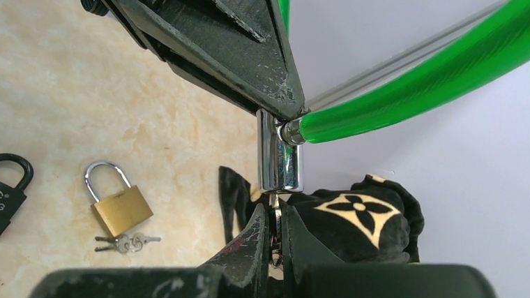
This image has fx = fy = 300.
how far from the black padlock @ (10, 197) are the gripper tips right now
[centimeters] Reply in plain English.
31.7 centimeters.
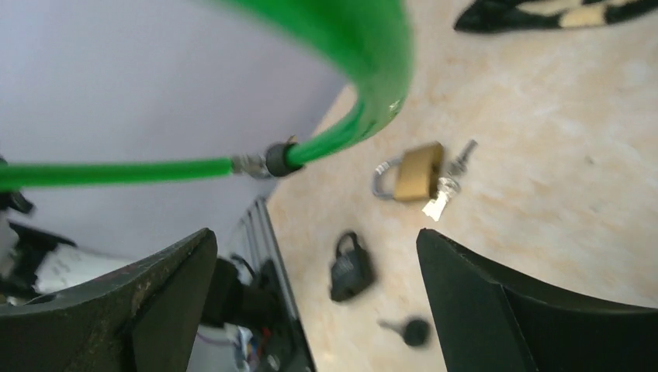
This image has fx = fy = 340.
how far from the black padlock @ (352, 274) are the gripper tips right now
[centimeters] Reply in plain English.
24.1 centimeters.
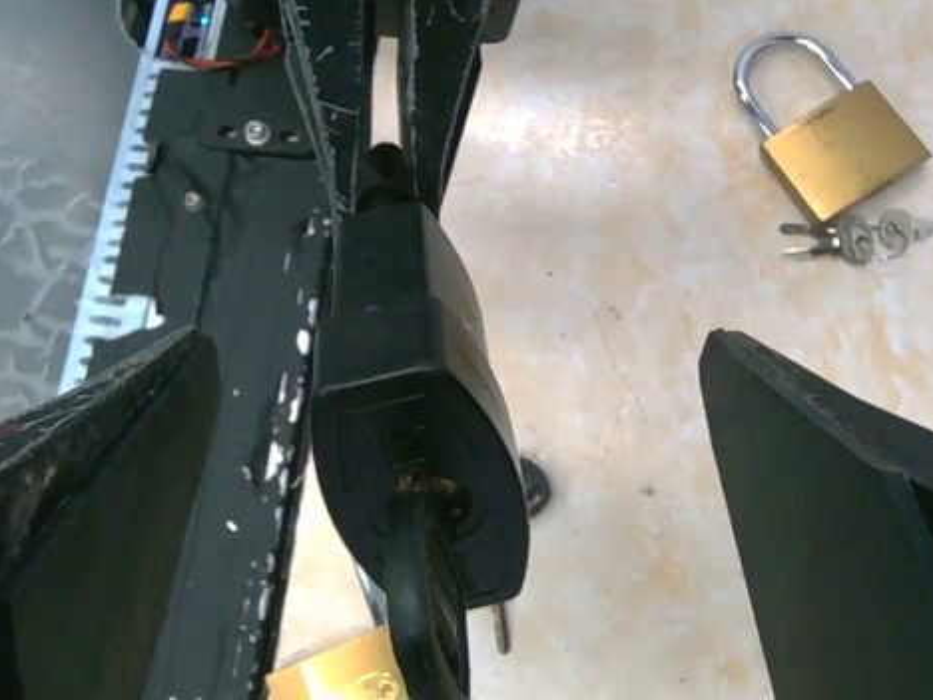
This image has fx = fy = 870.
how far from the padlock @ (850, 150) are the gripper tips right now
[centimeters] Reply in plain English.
33.3 centimeters.
